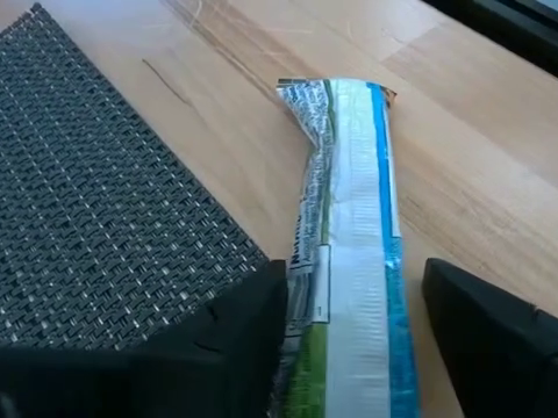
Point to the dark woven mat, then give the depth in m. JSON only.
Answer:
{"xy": [63, 209], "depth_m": 0.129}

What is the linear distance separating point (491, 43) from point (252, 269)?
12.9cm

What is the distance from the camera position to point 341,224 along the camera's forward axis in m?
0.104

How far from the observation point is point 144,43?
0.553 ft

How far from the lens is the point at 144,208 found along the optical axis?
0.411 feet

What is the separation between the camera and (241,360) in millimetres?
68

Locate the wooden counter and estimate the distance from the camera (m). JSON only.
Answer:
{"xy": [516, 174], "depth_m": 0.113}

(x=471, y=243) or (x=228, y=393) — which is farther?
(x=471, y=243)

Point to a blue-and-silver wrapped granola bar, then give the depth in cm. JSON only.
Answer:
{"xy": [349, 221], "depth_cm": 10.3}

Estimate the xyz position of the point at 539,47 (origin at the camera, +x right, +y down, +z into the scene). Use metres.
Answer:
(0.103, -0.064, 0.139)

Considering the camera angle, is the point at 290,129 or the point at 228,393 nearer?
the point at 228,393

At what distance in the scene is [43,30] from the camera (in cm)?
17.9

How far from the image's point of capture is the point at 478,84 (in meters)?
0.133

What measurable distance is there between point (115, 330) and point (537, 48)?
0.179 m

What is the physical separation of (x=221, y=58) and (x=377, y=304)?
0.388ft

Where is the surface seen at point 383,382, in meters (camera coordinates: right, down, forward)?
(0.024, 0.040, 0.084)

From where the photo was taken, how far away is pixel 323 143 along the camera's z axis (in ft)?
0.393

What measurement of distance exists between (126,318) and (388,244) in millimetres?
75

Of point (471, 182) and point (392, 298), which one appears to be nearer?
point (392, 298)

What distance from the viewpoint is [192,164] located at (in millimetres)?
132
